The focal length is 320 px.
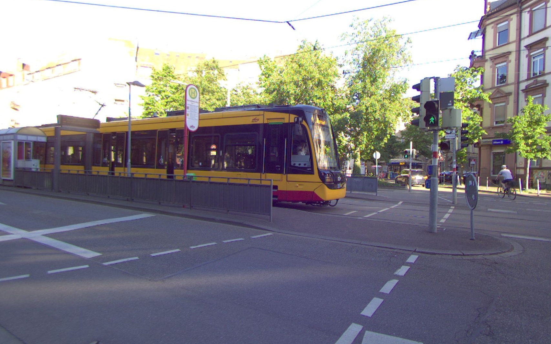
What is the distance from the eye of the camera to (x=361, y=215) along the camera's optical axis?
342 inches

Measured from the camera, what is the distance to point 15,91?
63994 millimetres

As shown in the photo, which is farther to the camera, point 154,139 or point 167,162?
point 167,162

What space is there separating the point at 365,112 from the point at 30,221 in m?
19.4

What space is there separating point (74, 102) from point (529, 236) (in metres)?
59.9

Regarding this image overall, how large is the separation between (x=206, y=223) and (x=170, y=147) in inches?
291

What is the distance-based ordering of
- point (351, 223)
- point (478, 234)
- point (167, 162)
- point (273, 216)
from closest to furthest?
point (478, 234) < point (351, 223) < point (273, 216) < point (167, 162)

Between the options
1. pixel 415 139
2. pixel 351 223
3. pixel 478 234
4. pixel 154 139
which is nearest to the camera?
pixel 478 234

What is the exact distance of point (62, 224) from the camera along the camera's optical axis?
7.38m

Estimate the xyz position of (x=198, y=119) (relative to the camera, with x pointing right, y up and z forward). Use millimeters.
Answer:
(-2930, 1925, 12213)

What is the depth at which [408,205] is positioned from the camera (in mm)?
11745

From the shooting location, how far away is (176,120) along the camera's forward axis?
507 inches

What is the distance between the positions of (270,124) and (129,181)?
5067 mm

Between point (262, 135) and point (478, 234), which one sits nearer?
point (478, 234)

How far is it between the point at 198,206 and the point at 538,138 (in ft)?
76.8

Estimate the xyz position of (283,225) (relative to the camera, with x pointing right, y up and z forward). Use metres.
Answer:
(0.20, -1.18, 7.40)

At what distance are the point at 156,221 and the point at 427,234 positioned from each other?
608cm

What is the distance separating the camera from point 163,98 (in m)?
39.1

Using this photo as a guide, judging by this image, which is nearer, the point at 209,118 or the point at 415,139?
the point at 209,118

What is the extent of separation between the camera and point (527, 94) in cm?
2258

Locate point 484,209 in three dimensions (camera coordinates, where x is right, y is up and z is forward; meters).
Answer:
(7.32, -1.27, 10.92)

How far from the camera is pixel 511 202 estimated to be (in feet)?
43.1

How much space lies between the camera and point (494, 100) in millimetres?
29417
